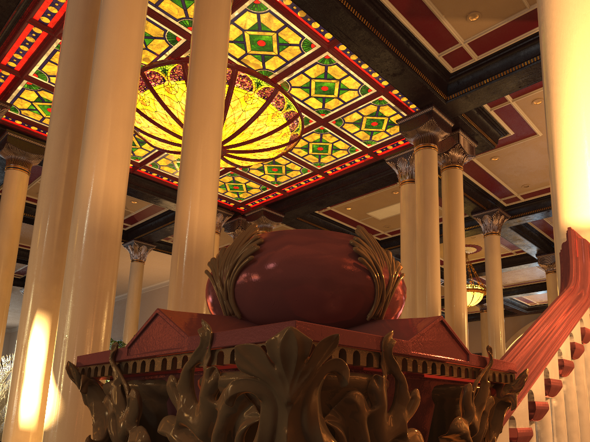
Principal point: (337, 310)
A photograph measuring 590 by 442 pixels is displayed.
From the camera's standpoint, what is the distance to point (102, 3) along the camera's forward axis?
4003 mm

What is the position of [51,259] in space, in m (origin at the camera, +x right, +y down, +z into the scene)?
(-2.33, -0.42, 4.12)

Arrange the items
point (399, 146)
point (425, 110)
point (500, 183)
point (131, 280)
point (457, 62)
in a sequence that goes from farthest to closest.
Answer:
point (131, 280)
point (500, 183)
point (399, 146)
point (425, 110)
point (457, 62)

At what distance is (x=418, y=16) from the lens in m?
6.23

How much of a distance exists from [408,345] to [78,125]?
15.8 ft

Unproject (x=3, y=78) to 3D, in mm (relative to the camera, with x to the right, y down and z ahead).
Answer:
(-4940, -3424, 7397)

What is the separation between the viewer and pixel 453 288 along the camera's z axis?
7839 millimetres

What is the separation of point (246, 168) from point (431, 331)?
398 inches

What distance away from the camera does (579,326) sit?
171 cm

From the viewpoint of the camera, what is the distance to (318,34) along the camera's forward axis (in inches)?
256

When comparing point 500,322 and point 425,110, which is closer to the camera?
point 425,110

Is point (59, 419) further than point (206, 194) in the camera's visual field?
No

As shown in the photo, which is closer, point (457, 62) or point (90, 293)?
point (90, 293)

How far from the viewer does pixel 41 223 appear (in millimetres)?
4165

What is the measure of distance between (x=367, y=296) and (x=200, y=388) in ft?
0.77

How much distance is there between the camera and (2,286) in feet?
26.3

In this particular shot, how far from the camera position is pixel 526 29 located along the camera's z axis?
6423mm

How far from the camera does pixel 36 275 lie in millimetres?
4070

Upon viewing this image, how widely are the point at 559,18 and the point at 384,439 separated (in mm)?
2499

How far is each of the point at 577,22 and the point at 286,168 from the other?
27.1ft

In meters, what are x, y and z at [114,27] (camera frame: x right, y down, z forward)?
(-1.75, -2.21, 3.91)

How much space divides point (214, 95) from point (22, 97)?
5.24m

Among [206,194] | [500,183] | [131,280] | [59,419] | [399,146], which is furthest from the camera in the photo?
[131,280]
